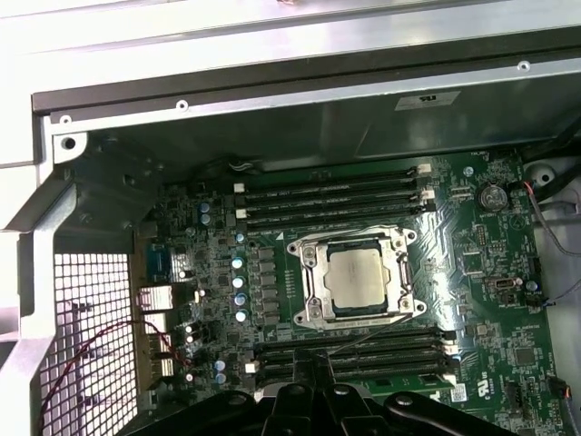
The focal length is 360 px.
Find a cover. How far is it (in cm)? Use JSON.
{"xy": [354, 238], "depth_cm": 28.2}
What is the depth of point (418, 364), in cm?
27.0
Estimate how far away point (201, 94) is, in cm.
14.6
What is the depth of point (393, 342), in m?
0.275
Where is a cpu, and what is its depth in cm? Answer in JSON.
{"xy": [356, 281], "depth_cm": 27.5}
